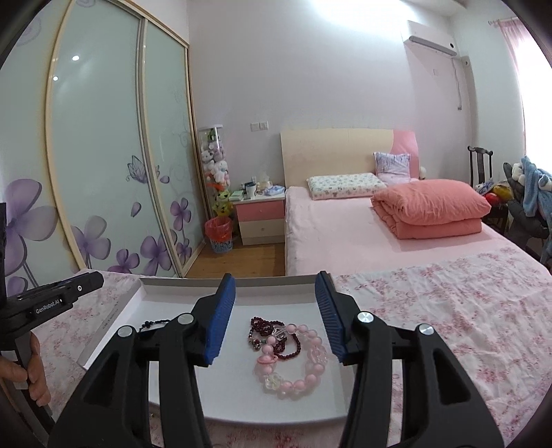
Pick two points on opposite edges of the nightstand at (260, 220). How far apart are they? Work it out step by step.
Physical size ≈ 45.4 cm
Edges: (258, 195), (263, 243)
Size in pixels = √((263 − 258)² + (243 − 195)²) = 48 px
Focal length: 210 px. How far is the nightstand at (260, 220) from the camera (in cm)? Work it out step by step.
Depth = focal length × physical size / size in pixels = 210 × 45.4 / 48 = 198.6 cm
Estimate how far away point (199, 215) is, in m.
2.052
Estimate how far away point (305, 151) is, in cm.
192.4
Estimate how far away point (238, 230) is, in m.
2.094
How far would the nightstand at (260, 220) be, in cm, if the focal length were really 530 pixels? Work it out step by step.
Depth = focal length × physical size / size in pixels = 530 × 45.4 / 48 = 501.3 cm
